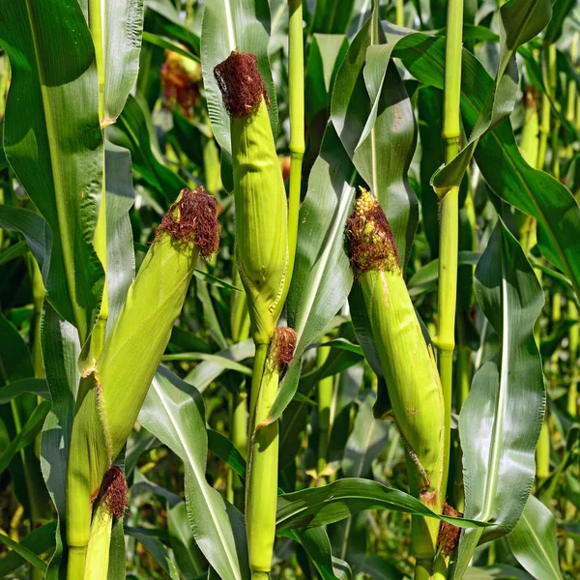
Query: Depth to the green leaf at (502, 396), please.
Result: 47.3 inches.
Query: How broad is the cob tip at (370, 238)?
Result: 1.6 inches.
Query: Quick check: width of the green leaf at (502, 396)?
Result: 2.9 inches.
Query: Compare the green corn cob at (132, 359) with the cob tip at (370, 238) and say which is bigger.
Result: The green corn cob.
